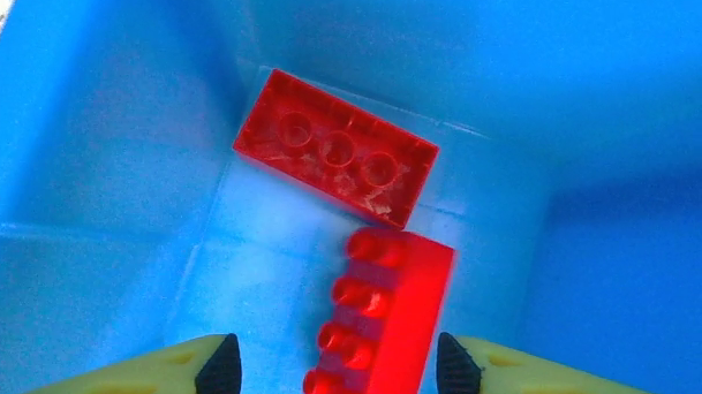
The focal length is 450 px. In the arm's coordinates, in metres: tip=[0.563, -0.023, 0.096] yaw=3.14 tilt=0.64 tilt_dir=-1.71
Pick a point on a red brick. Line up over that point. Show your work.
Red brick: pixel (385, 350)
Spot straight below the gripper: (321, 321)
Offset right in the image ≈ 0.018 m
Offset up in the image ≈ -0.006 m
Image right, in the arm's axes = (cos(yaw), sin(yaw)) = (cos(3.14), sin(3.14)) = (-1.000, 0.002)
Image up, in the arm's axes = (-sin(yaw), cos(yaw)) = (-0.002, -1.000)
Move = offset right × image right + offset up × image up = 0.018 × (-1.000, 0.002) + (-0.006) × (-0.002, -1.000) = (-0.018, 0.006) m
Target = tip + move = (0.563, -0.023) + (-0.018, 0.006) = (0.545, -0.017) m
Length of the move = √((-0.018)² + 0.006²) = 0.019 m
Lined up before moving (within 0.02 m)? 0.019 < 0.02, so yes
